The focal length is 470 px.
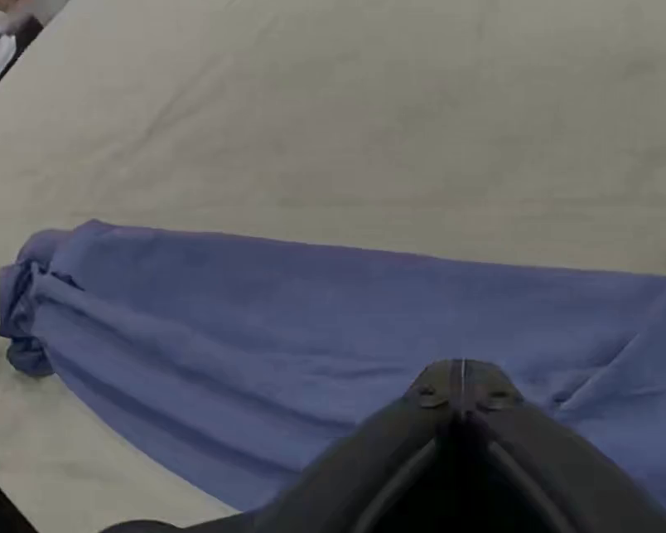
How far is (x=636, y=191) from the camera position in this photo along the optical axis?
0.242 metres

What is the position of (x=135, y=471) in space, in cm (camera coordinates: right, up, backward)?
(-14.4, -14.5, -30.6)

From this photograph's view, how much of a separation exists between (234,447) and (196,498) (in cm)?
5.0

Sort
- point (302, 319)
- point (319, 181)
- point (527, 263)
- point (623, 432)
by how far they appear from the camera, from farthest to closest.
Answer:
1. point (319, 181)
2. point (302, 319)
3. point (527, 263)
4. point (623, 432)

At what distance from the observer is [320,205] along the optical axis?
340 millimetres

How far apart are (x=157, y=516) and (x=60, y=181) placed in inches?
16.58

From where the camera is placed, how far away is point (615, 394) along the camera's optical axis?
0.646ft

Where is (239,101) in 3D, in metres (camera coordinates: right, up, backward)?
(-0.097, 0.157, -0.448)

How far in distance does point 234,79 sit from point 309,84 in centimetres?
10.6

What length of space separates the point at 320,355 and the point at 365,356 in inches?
1.13

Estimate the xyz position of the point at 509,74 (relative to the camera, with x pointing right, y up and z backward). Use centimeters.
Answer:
(13.3, 14.8, -32.5)

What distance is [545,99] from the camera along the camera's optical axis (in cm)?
30.1

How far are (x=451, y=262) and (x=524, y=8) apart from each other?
26.3 cm

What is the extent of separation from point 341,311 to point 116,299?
0.654 ft

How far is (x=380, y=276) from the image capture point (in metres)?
0.282

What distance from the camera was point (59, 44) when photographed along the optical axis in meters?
0.879

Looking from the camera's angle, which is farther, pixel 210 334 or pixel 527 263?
pixel 210 334

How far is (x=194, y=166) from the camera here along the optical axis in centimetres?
42.6

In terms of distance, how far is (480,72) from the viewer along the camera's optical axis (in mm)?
338

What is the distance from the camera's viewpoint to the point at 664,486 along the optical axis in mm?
153

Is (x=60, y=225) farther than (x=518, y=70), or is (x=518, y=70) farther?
(x=60, y=225)

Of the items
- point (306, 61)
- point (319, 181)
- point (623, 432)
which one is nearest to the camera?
point (623, 432)

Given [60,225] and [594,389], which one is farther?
[60,225]
